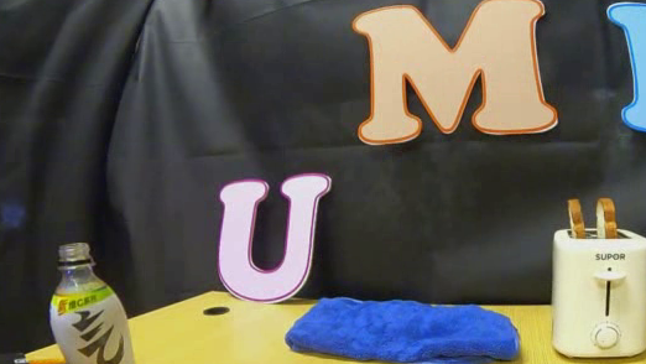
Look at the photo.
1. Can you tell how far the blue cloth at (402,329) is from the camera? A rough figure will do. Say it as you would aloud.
fifty-one centimetres
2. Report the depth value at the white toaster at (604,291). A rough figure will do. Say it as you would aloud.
thirty-six centimetres
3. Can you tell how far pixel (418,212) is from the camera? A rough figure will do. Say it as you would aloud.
seventy-seven centimetres
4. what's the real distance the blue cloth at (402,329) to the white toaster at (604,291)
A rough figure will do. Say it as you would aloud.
twenty-eight centimetres
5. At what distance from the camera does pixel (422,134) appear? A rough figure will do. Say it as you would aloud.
seventy-seven centimetres
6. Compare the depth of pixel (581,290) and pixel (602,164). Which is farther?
pixel (602,164)
